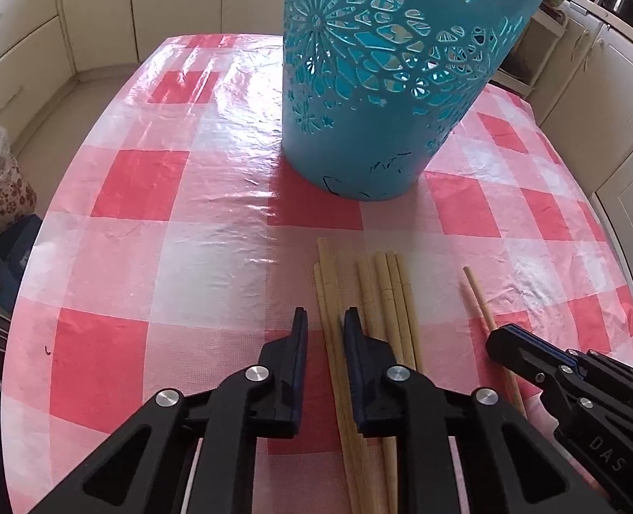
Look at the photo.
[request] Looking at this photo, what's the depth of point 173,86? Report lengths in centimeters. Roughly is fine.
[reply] That's 20 centimeters.
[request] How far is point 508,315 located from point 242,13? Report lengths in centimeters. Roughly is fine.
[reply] Estimated: 111 centimeters.
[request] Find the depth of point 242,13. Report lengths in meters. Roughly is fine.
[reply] Close to 0.72 meters.
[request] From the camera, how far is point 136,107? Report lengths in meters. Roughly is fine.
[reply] Depth: 0.18 meters.
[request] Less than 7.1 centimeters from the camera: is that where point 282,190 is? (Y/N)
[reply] N
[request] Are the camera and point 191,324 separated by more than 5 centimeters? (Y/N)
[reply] Y
